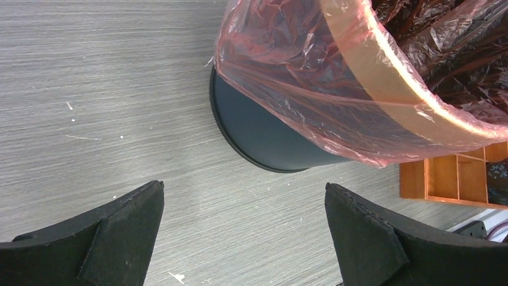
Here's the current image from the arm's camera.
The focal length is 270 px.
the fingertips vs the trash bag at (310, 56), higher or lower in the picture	lower
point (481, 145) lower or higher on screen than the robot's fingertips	higher
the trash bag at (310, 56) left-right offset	4.3 cm to the right
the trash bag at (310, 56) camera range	17.7 cm
